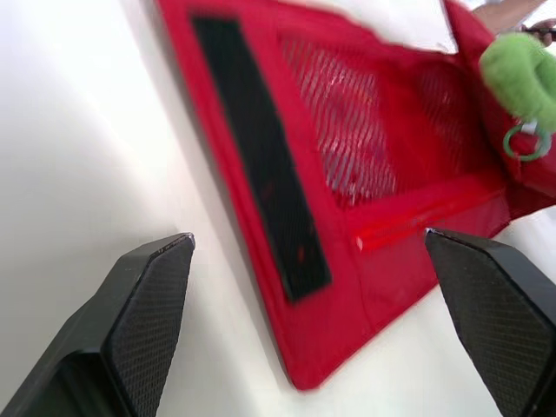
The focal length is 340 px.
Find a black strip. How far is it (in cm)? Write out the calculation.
Pixel: (261, 173)
Edges: (217, 17), (312, 292)
Size in pixels = sqrt((312 - 217)^2 + (292 - 17)^2) = 291 px
Real size: about 10.7 cm
Depth = focal length * real size / size in pixels = 340 * 10.7 / 291 = 12.5 cm
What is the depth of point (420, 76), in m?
0.23
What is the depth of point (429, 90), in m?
0.23
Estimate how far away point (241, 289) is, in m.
0.11
